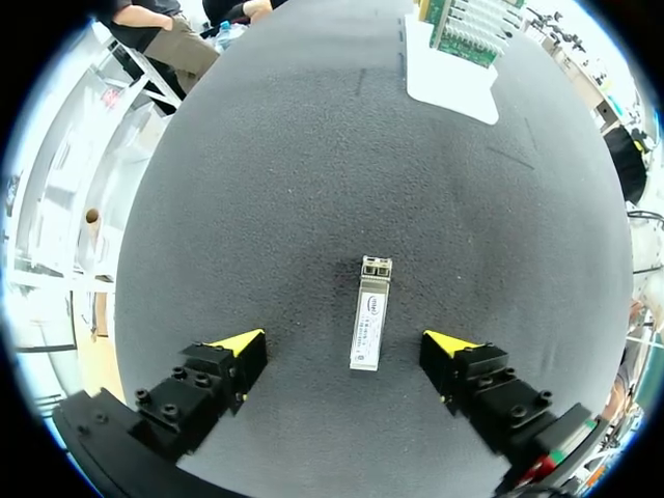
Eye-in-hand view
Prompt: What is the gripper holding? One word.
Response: Nothing

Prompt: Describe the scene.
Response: A two-fingered gripper with yellow tips is open above a dark table, with a small metal module bearing a white label lying between its fingers. A green circuit board stands on a white base at the far end of the table. People are partly visible in the background of what looks like a workshop or lab.

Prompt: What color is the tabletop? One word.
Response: Gray

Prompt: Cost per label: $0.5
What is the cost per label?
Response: $0.5 per label

